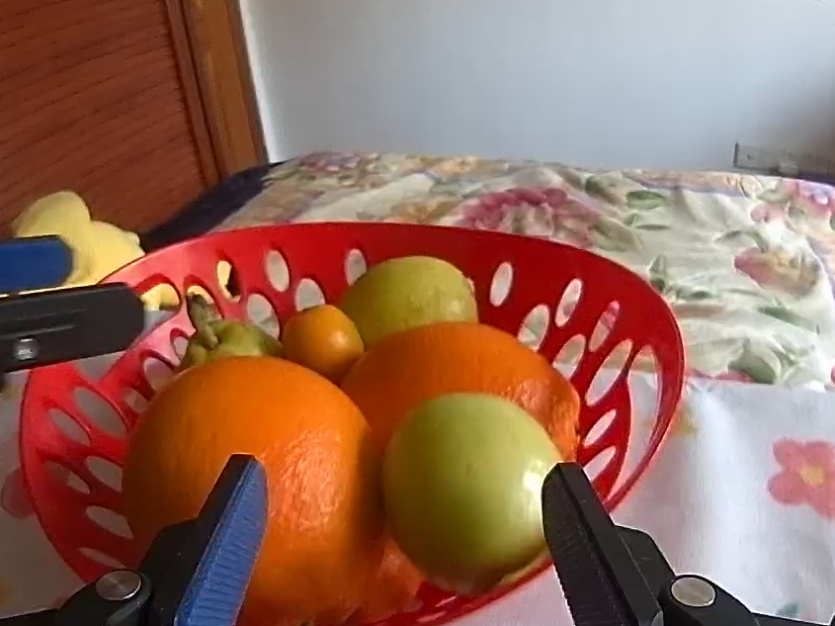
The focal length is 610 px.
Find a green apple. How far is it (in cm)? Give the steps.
Position in the image: (466, 461)
Edge pixels: (450, 589), (482, 393)
Size in pixels = √((482 − 450)² + (589 − 393)²) = 199 px
Physical size ≈ 5.1 cm
Depth = focal length × physical size ÷ size in pixels = 610 × 5.1 ÷ 199 = 15.6 cm
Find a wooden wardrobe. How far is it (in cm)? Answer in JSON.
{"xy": [60, 19], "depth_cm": 85.6}
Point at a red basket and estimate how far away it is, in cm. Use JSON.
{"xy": [576, 305], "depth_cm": 25.4}
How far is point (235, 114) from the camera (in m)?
2.171
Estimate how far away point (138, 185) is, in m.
1.114
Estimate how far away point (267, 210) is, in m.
1.193
